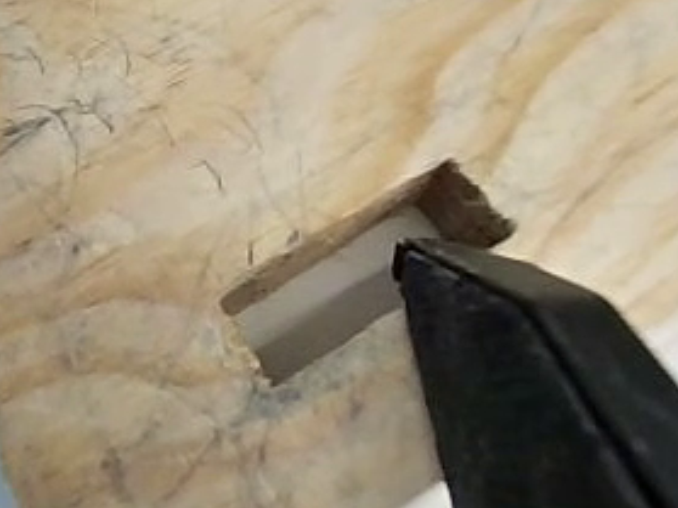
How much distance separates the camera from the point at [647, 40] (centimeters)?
The z-distance from the camera to the point at [647, 40] is 12.0 centimeters.

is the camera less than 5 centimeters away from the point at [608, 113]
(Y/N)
N.

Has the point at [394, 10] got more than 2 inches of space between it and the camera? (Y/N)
Y.

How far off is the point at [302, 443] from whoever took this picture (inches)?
Relative to the camera, the point at [302, 443] sits at a depth of 3.6 inches.

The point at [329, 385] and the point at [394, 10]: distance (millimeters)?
The 3D distance between the point at [329, 385] and the point at [394, 10] comes to 61 millimeters.

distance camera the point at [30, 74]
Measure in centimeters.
The point at [30, 74] has a depth from the camera of 10.9 centimeters.

